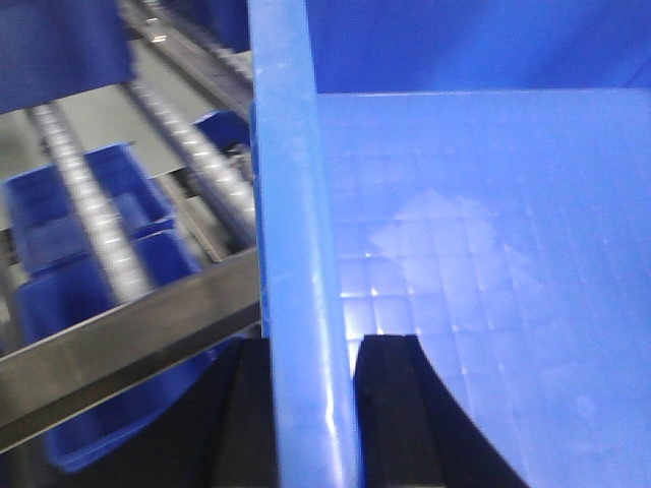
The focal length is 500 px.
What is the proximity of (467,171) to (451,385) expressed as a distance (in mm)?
131

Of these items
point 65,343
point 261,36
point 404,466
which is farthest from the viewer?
point 65,343

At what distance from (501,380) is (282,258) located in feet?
0.665

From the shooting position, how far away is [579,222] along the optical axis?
305 mm

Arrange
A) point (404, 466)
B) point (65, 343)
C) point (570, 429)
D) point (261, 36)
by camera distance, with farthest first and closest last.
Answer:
point (65, 343) → point (570, 429) → point (261, 36) → point (404, 466)

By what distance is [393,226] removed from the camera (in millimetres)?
291

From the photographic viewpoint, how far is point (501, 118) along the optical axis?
32.5cm

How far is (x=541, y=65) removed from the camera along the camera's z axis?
33.4 centimetres

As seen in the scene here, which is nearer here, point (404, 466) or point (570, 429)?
point (404, 466)

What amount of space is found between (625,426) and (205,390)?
255mm

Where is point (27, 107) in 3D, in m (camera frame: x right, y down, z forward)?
(-0.389, -0.155, 0.685)

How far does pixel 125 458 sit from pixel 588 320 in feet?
0.892

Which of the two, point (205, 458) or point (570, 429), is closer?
point (205, 458)

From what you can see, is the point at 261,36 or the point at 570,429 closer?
the point at 261,36

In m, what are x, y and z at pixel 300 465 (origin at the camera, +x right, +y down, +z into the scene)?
(-0.002, 0.040, 0.082)

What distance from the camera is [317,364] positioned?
0.099 metres

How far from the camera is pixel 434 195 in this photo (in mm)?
302

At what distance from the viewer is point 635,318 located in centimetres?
28.1

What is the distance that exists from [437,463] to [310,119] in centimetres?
8.0

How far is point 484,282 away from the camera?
283 mm

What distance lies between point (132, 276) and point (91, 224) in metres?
0.113

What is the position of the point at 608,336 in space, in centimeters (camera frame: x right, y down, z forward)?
(16.0, 6.2, 27.5)

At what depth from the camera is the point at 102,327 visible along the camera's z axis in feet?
1.318
